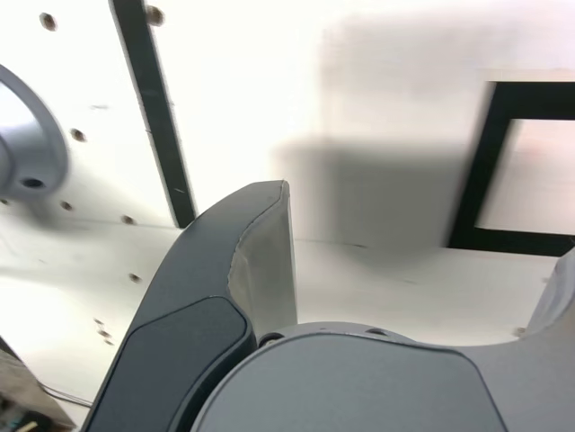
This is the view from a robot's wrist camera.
is the point at 55,394 nearer to camera compared to the point at 410,46 -> nope
How far into the scene is the point at 301,195, counting from the camera? Answer in a sentence. -> Measured from the camera, the point at 301,195 is 22.7 centimeters away.
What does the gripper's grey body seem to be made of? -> Hard plastic or metal
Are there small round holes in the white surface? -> Yes, several
In this picture, how far from the camera is the strip at 157,117? Answer in a sentence. -> The strip at 157,117 has a depth from the camera of 21.2 centimeters.
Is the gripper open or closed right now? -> The gripper is open.
Say the depth of the point at 50,40. Answer in a sentence. -> Measured from the camera, the point at 50,40 is 19.6 centimeters away.
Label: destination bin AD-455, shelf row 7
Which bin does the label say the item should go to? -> Bin AD-455
